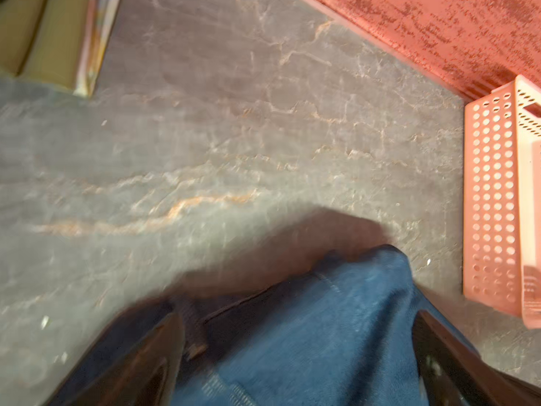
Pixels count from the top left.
The gripper should line up with the denim skirt at pixel (310,327); which way should it move sideways? Right.
To reach the folded olive-green skirt at pixel (5,23), does the denim skirt at pixel (310,327) need to go left or right, judging by the image? Left.
For reaching the denim skirt at pixel (310,327), does the folded olive-green skirt at pixel (5,23) go up or down in the picture? Down.
Would moving the gripper ahead by 4 in carry its fingertips past the folded olive-green skirt at pixel (5,23)? (yes/no) No.
Does moving the gripper forward 2 in result in the fingertips stopping short of the denim skirt at pixel (310,327)? (yes/no) Yes.
